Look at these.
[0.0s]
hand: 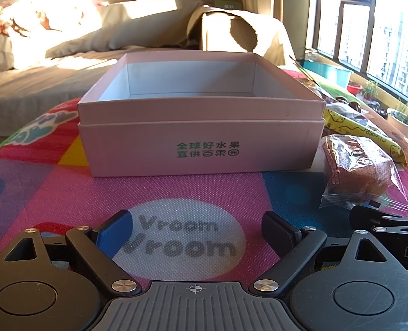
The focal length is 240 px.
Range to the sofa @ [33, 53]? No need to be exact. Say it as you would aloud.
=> One hundred nine centimetres.
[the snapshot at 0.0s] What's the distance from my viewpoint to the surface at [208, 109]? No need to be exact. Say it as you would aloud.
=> Seventeen centimetres.
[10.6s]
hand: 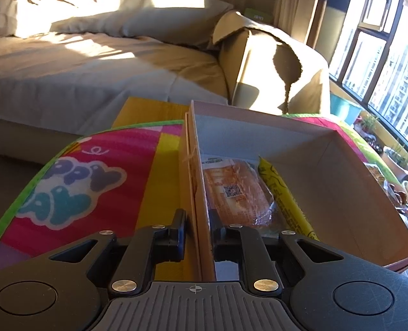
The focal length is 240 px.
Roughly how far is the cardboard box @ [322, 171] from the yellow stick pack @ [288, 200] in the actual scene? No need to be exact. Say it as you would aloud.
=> Ten centimetres.
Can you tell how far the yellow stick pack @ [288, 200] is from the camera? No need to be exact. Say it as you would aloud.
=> Twenty-one centimetres.
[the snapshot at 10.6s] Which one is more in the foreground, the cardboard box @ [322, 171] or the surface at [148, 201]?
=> The surface at [148, 201].
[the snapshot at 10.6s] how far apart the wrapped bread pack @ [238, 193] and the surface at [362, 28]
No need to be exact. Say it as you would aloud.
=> Three hundred fifty-two centimetres.
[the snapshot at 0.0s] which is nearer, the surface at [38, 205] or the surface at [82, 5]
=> The surface at [38, 205].
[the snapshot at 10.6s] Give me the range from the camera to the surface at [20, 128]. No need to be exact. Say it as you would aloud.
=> Sixty-six centimetres.
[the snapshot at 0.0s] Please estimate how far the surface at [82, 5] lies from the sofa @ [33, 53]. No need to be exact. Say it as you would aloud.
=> Forty-four centimetres.
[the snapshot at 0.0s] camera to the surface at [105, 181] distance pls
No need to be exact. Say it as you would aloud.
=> Nineteen centimetres.
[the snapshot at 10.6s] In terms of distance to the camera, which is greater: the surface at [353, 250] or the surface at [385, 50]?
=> The surface at [385, 50].
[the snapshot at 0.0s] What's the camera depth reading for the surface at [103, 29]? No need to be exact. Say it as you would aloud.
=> One hundred eight centimetres.
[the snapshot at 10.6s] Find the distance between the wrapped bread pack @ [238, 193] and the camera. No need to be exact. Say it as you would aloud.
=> Twenty centimetres.
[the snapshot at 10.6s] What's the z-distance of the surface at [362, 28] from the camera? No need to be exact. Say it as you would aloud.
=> Two hundred thirty-two centimetres.
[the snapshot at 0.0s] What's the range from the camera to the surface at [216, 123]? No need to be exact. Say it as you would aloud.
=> Seventeen centimetres.
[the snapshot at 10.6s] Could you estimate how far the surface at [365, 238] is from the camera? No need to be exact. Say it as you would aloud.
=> Twenty centimetres.
